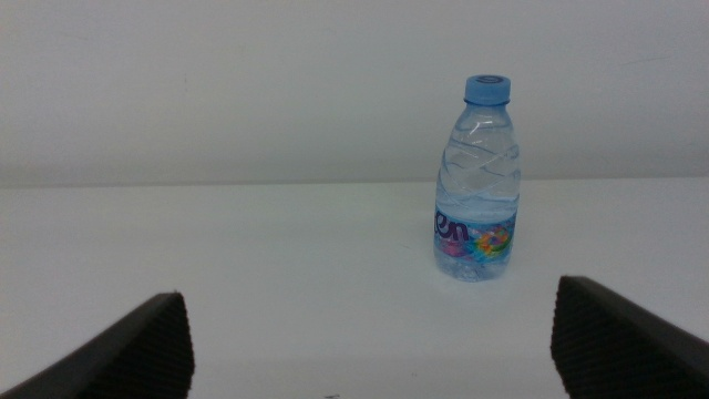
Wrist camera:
If the picture loses rows of pixels from its top, does the blue cap at (485, 87) outlast the bottle at (479, 173)?
no
Would telling the robot to swing its gripper leftward in the camera frame send it toward it or away from it, with respect to the blue cap at (485, 87)?
away from it
